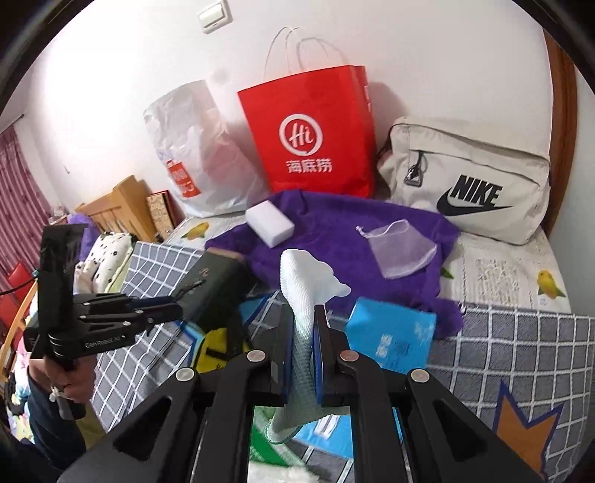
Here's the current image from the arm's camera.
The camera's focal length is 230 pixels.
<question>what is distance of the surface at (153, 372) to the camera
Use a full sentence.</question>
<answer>Looking through the camera, the surface at (153, 372) is about 25.4 centimeters away.</answer>
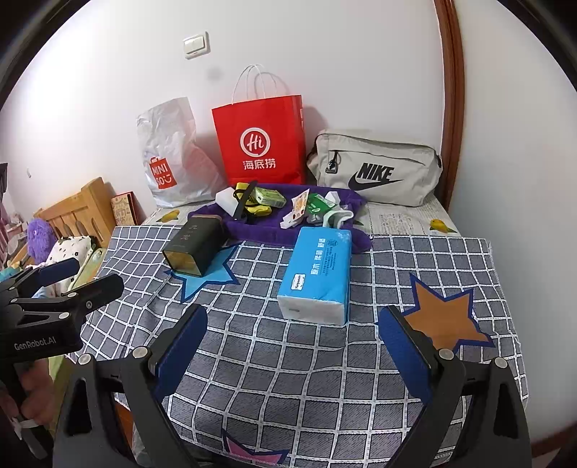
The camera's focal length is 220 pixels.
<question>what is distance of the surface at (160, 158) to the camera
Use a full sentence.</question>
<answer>Looking through the camera, the surface at (160, 158) is about 50.4 centimeters away.</answer>
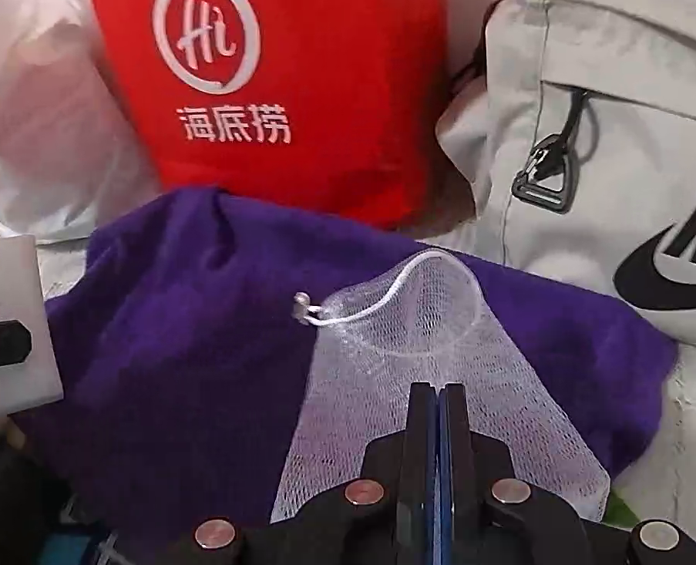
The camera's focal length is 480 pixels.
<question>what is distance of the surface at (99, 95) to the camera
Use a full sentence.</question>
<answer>Looking through the camera, the surface at (99, 95) is about 35.3 centimeters away.</answer>
